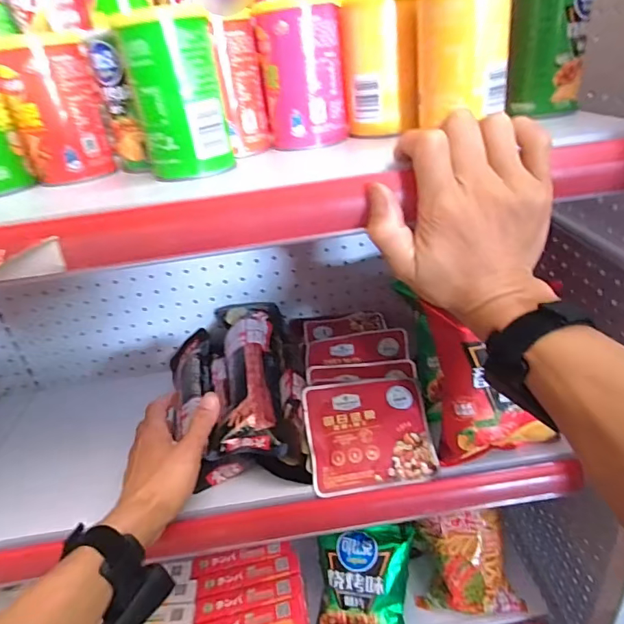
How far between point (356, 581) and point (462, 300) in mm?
478

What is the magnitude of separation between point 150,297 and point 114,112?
330 mm

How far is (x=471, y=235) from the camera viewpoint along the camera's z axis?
307 millimetres

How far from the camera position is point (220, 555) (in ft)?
2.32

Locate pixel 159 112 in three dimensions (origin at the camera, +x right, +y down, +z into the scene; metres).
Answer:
(-0.109, -0.143, 0.336)

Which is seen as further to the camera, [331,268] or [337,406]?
[331,268]

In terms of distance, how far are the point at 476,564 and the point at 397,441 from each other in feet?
0.97

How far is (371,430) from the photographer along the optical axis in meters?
0.51

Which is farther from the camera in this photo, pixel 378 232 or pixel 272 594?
pixel 272 594

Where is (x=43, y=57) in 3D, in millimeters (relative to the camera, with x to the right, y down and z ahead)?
(-214, -202, 374)

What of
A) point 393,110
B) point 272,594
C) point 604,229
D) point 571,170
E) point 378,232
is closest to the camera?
point 378,232

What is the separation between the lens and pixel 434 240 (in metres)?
0.31

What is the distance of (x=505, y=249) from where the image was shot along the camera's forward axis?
32.0cm

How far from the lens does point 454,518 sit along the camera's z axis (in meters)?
0.67

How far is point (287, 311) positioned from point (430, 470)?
1.069 feet

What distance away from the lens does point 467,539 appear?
0.67 m

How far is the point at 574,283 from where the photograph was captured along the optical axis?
60.9cm

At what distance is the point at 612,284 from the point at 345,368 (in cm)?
31.9

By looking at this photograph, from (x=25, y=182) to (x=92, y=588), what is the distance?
0.34 m

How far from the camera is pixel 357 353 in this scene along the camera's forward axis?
2.018 ft

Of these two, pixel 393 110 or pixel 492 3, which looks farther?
pixel 393 110

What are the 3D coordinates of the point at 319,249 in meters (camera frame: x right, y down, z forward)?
(0.010, -0.089, 0.670)

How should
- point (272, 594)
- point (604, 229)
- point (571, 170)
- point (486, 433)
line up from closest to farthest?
point (571, 170), point (486, 433), point (604, 229), point (272, 594)
